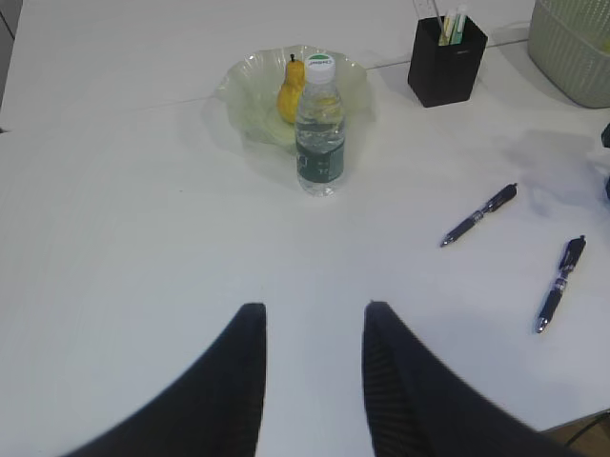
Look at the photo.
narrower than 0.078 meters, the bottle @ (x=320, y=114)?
yep
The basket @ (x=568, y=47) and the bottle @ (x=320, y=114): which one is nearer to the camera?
The bottle, I think.
